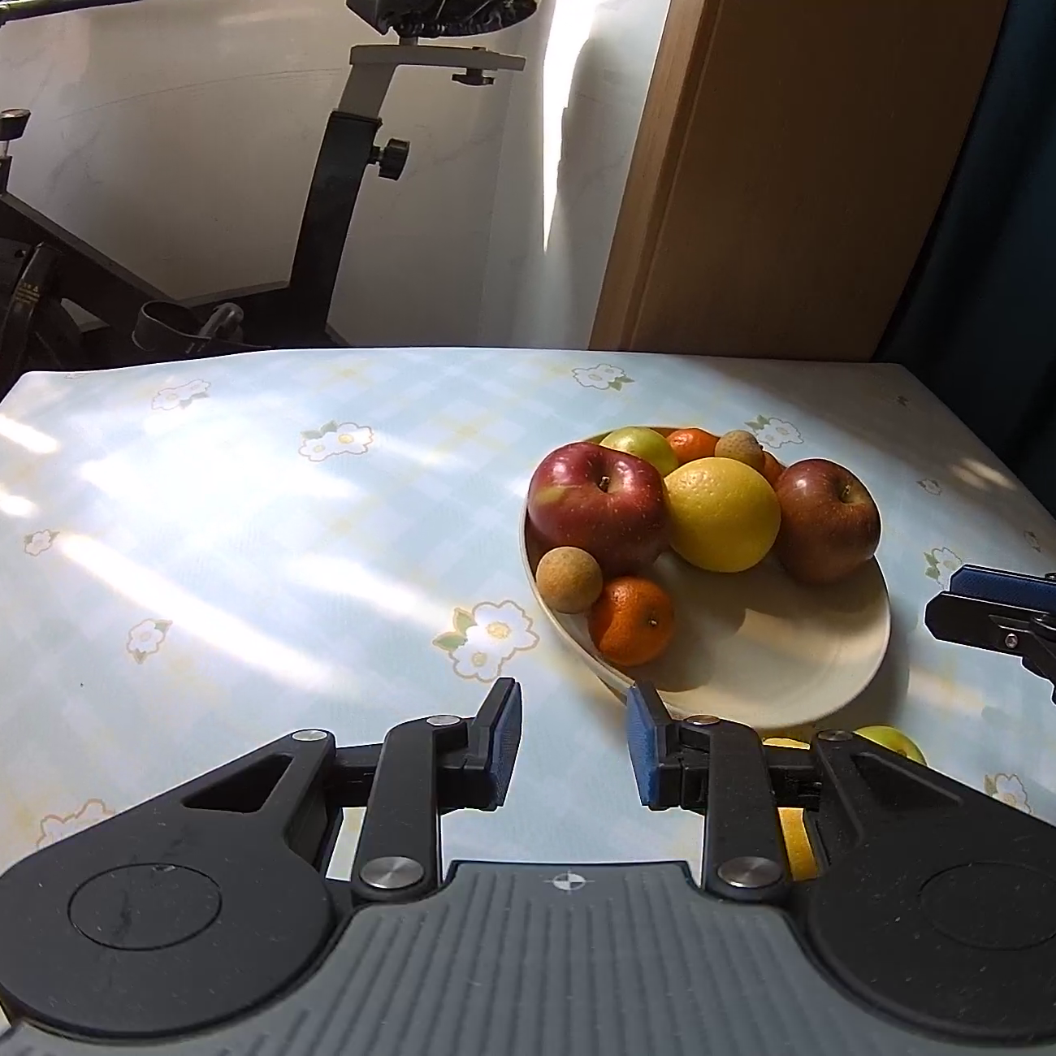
**Question:** Where along the depth axis is the green apple @ [655, 441], counting from the camera?
**Answer:** 31.9 cm

**Question:** What width must the gripper clear to close on the small round brown fruit @ [570, 581]?
**Answer:** 2.8 cm

**Question:** Give me the range from the camera to the big lemon @ [724, 508].
**Answer:** 28.2 cm

